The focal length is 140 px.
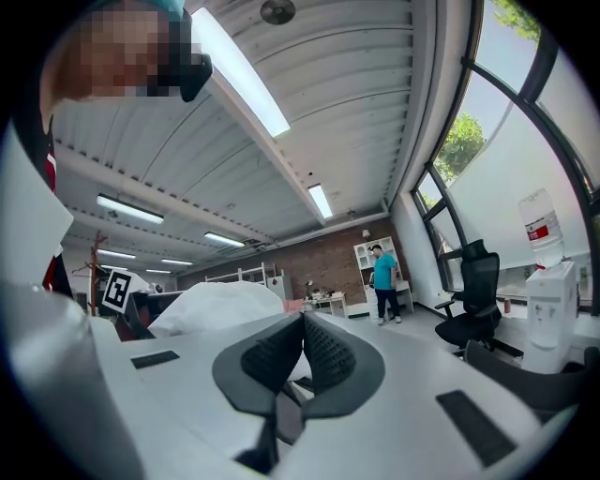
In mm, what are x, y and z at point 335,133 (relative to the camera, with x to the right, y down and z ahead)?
(490, -1603, 1747)

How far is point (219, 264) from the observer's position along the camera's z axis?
21.424ft

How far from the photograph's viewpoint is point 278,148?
1892 millimetres

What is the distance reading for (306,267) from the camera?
507.5 centimetres

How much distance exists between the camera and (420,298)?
3.157m

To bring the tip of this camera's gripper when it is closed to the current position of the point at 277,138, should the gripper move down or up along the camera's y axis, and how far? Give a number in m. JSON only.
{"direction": "up", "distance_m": 1.525}

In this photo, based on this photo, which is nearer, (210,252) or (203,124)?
(203,124)

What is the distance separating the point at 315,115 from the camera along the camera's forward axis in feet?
4.773

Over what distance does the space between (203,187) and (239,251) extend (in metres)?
3.710

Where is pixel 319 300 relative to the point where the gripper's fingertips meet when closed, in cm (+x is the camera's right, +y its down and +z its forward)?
(53.0, 162.2, 391.1)

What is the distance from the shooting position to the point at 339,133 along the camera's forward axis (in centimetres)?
175.2

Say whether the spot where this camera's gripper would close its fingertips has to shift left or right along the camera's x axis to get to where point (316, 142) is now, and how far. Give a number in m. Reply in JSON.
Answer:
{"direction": "right", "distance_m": 0.231}

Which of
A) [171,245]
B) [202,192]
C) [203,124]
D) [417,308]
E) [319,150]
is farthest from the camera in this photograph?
[171,245]

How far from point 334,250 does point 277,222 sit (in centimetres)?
208.5

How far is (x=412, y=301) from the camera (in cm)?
346.6

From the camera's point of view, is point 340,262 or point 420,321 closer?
point 420,321

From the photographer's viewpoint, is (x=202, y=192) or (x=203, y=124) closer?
(x=203, y=124)

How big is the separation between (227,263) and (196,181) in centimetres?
508.0

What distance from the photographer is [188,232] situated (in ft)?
11.955

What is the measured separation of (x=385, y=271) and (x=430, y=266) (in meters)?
1.129

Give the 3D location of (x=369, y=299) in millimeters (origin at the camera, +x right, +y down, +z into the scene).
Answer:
(1973, 1615, 3740)

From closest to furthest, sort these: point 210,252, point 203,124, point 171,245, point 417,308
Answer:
point 203,124 < point 417,308 < point 171,245 < point 210,252

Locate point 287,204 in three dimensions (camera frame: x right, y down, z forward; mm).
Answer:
(-352, -970, 3486)

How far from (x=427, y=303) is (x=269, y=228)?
5.101 metres

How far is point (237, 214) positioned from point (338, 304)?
391.9 cm

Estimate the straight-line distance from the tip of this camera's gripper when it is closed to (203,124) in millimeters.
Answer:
2238

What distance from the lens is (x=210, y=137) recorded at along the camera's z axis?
1.445 metres
